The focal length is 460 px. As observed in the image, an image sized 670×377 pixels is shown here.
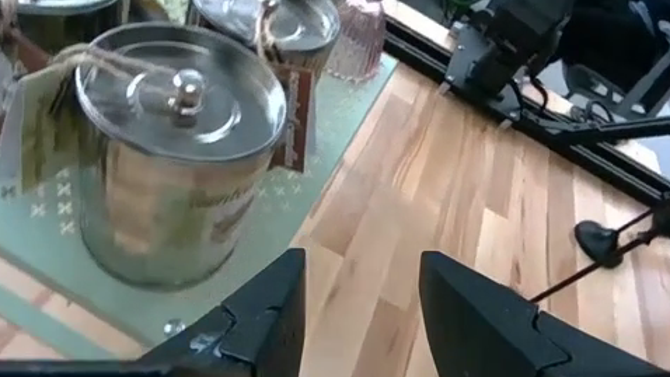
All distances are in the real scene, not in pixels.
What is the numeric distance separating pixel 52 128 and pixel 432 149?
485mm

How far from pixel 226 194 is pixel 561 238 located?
1.737 ft

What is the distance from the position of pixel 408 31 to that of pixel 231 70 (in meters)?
0.614

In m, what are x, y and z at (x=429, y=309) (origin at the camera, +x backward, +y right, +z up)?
(-0.099, 0.021, -0.026)

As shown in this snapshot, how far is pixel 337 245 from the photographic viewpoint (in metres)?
0.438

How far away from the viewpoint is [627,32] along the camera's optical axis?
1758 mm

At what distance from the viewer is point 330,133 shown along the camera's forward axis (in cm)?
32.3

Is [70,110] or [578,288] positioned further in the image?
[578,288]

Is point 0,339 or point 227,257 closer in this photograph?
point 227,257

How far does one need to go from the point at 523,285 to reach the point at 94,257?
0.440 m

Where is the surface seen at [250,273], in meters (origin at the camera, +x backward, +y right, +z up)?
(-0.232, -0.044, -0.044)

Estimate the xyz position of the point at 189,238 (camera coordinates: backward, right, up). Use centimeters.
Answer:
(-18.2, -5.9, -2.0)

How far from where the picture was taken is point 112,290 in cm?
20.0

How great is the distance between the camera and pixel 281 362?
0.074m

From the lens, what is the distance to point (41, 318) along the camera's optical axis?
0.302 metres

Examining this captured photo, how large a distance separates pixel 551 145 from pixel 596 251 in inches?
7.65

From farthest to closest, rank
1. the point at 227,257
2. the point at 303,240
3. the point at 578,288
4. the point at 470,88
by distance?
the point at 470,88, the point at 578,288, the point at 303,240, the point at 227,257

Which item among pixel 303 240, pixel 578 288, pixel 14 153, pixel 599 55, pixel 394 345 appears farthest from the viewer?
pixel 599 55

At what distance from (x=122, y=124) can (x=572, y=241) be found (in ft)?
1.908

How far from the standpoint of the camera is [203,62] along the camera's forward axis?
7.25 inches

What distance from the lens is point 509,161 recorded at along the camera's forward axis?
64.2cm

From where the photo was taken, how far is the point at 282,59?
0.207 metres

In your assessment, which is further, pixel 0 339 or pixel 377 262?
pixel 377 262
